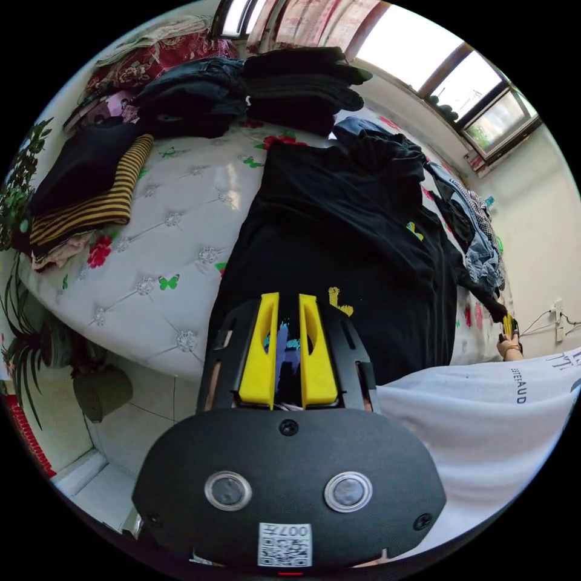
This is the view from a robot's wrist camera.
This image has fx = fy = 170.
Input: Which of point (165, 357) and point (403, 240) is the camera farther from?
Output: Point (403, 240)
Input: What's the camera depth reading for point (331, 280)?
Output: 267 mm
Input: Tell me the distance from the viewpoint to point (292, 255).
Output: 263 mm
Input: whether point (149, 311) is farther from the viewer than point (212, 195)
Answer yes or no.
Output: No
